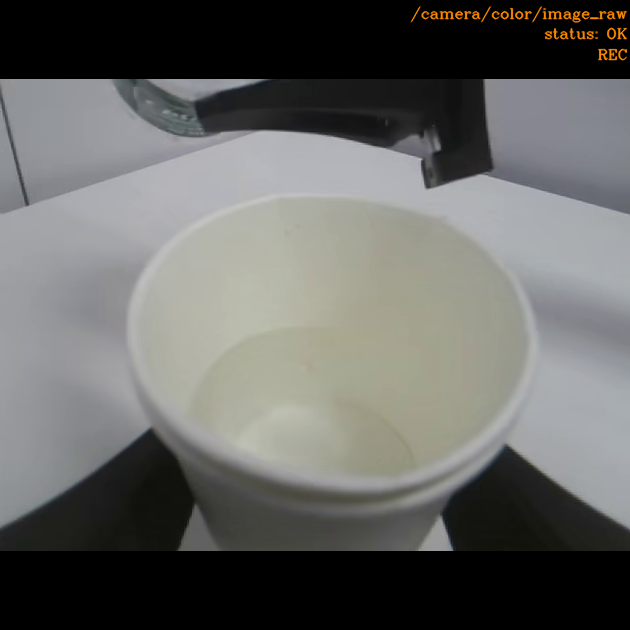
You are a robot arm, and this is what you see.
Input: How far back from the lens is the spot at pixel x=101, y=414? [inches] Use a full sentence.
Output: The camera is separated from the spot at pixel x=101, y=414 by 8.8 inches.
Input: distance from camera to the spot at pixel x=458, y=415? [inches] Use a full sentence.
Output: The spot at pixel x=458, y=415 has a depth from the camera of 4.3 inches.
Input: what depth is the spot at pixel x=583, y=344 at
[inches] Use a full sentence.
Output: Relative to the camera, the spot at pixel x=583, y=344 sits at a depth of 12.4 inches.
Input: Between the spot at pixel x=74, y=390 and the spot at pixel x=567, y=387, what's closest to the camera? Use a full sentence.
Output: From the camera's viewpoint, the closer of the spot at pixel x=74, y=390 and the spot at pixel x=567, y=387 is the spot at pixel x=74, y=390.
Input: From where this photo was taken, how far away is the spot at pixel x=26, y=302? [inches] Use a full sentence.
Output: The spot at pixel x=26, y=302 has a depth from the camera of 11.4 inches.
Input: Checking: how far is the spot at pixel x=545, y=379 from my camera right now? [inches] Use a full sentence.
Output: From the viewpoint of this photo, the spot at pixel x=545, y=379 is 11.1 inches away.
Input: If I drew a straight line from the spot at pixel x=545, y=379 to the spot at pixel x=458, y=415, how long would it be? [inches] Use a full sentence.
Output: In the real scene, the spot at pixel x=545, y=379 and the spot at pixel x=458, y=415 are separated by 7.9 inches, point to point.
